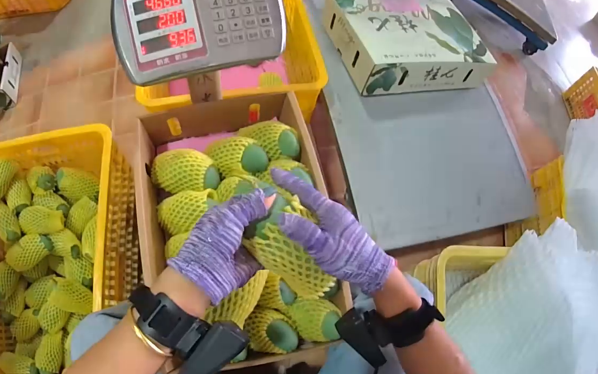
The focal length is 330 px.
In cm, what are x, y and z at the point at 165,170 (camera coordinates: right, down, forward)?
(-21.3, -2.9, 49.8)

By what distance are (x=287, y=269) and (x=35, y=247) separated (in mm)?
648

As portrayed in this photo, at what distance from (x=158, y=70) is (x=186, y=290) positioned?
31.5 centimetres

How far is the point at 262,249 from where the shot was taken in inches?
11.89

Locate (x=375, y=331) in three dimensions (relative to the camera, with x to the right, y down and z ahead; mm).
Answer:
(83, 145, 309)

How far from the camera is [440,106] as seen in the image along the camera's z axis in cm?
83.3

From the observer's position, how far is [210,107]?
558 mm

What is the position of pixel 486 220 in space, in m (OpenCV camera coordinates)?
(0.504, 0.075, 0.775)

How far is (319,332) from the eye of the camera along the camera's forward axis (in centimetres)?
42.5

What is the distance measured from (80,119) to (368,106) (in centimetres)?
89.8

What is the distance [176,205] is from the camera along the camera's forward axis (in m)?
0.48

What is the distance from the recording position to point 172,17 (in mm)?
401

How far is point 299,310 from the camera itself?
17.49 inches

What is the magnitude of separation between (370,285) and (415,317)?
59 mm

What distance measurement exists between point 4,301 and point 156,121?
23.69 inches

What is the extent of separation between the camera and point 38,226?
58.5 cm

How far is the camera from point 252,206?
0.913 feet
